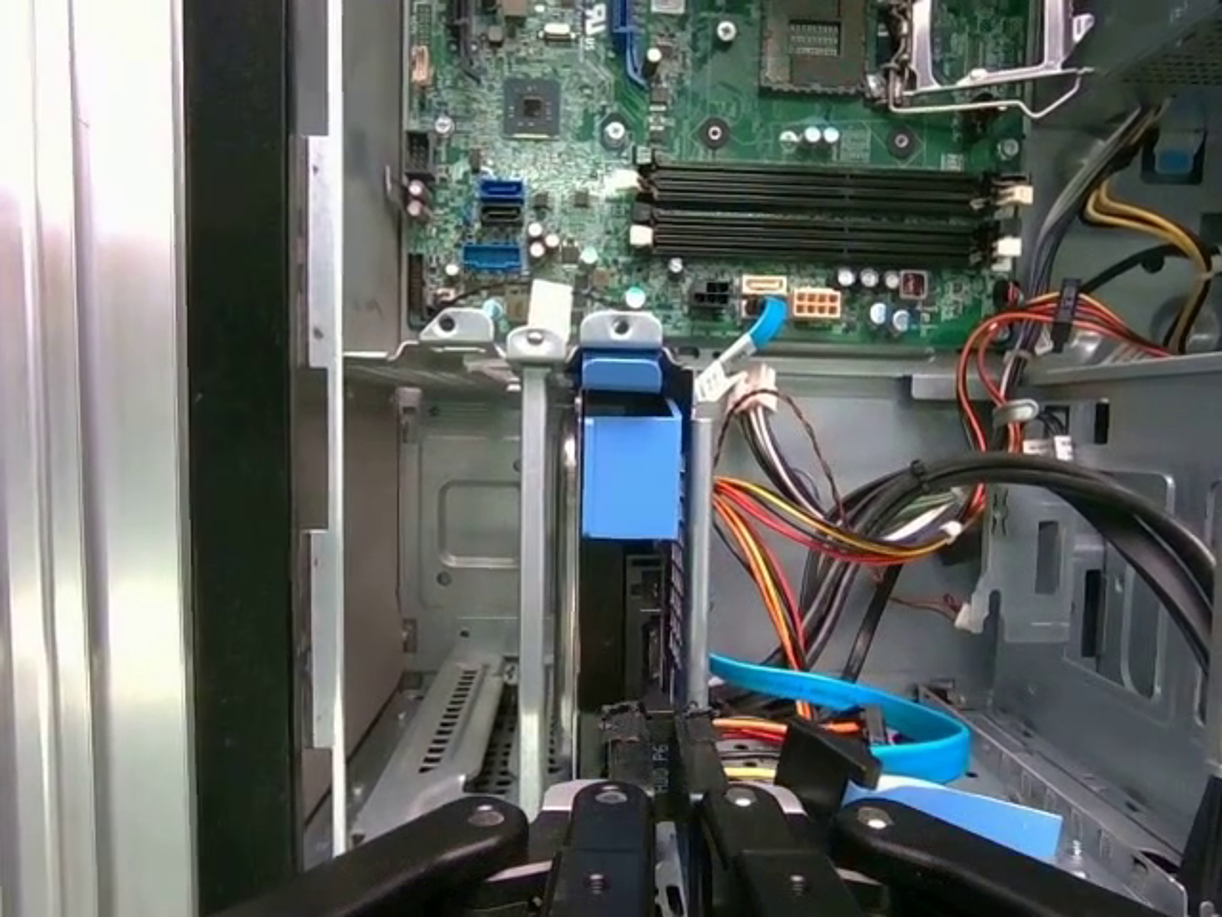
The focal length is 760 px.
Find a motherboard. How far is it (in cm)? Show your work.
Pixel: (690, 161)
Edges: (406, 159), (1021, 177)
Span in the image = sqrt((1021 - 406)^2 + (177 - 159)^2) = 615 px
Real span: about 23.7 cm
Distance = focal length * real span / span in the image = 760 * 23.7 / 615 = 29.3 cm
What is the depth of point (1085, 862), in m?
0.202
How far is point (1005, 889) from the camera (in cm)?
9.1
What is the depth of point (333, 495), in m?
0.149
